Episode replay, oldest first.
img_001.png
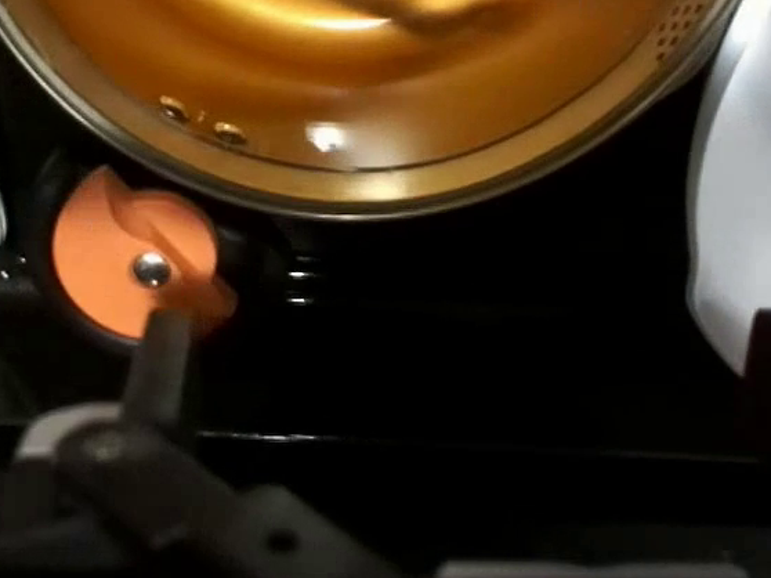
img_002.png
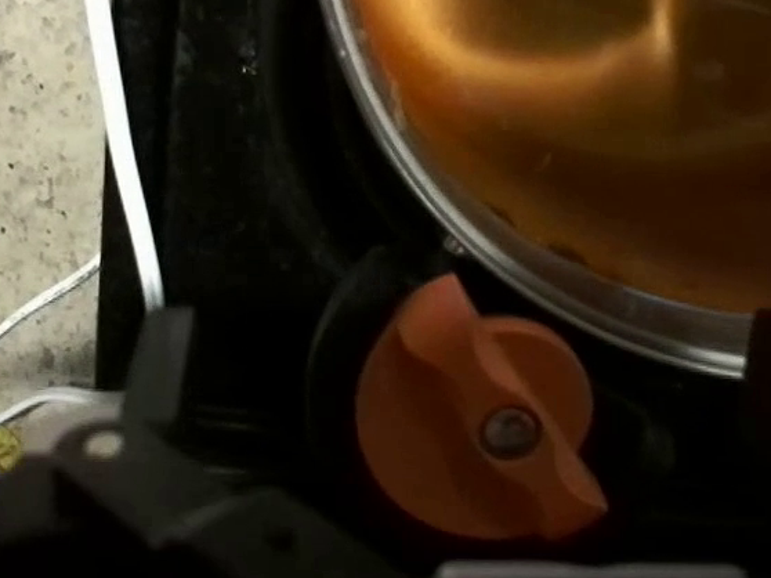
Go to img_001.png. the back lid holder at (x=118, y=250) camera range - 31.0 cm
